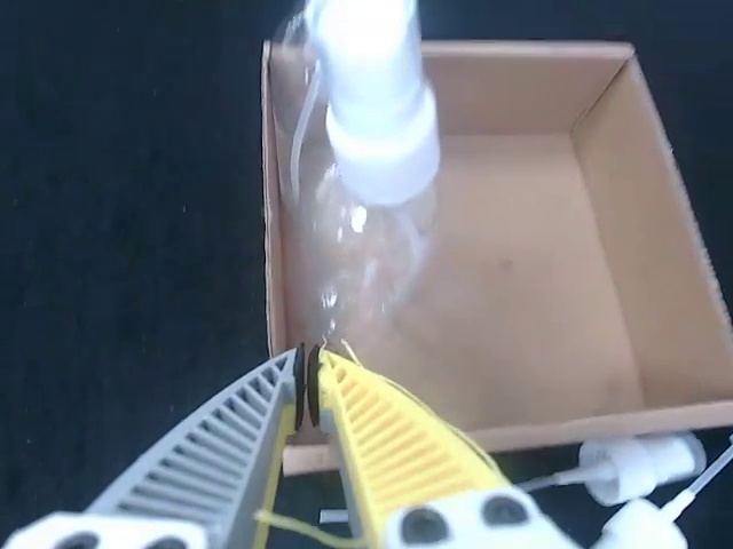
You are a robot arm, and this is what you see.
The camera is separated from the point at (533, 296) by 24 centimeters.
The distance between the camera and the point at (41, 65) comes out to 25 centimeters.
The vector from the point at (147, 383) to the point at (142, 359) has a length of 1 centimeter.
